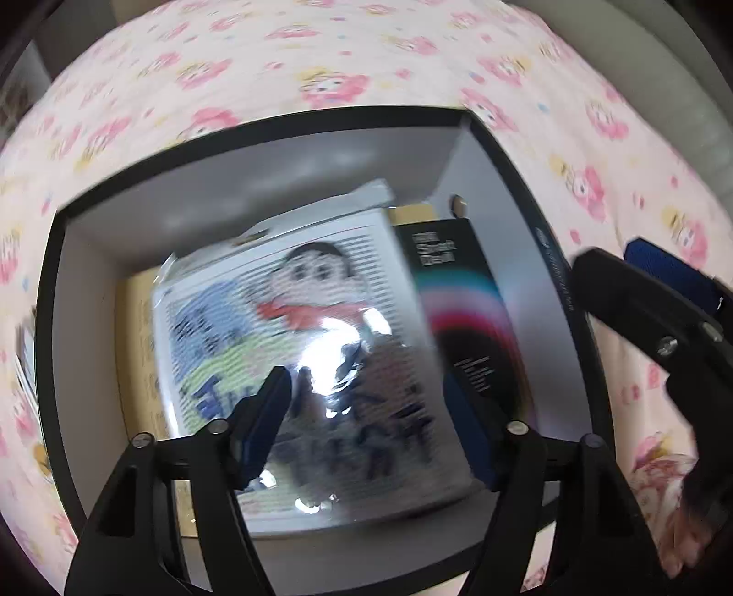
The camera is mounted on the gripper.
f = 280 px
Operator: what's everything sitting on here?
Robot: A pale pink fabric printed with small cartoon characters.
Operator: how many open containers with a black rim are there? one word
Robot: One
Operator: How far does the plastic-wrapped cartoon dot-art pack seen at (x=298, y=348) sit from pixel (x=570, y=124) in mm? Leave out the unit.
Robot: 421
Operator: Give me the depth of the black open box seen at (x=564, y=295). Use mm. Leave out the unit.
Robot: 116
Operator: How much extra distance from the camera does the spot seen at (x=133, y=353) have compared with pixel (x=317, y=480) in mm? Leave out the unit.
Robot: 22
Operator: Check: the plastic-wrapped cartoon dot-art pack seen at (x=298, y=348) nearer than 80 millimeters to camera? Yes or no?
Robot: no
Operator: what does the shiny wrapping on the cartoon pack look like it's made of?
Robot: clear plastic
